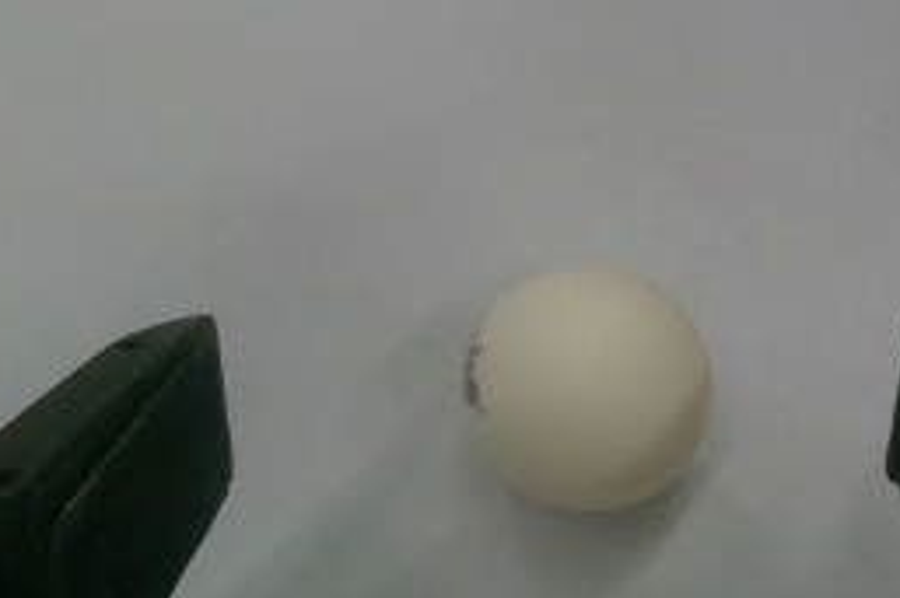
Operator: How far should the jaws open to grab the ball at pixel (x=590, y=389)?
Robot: Roughly 3.7cm.
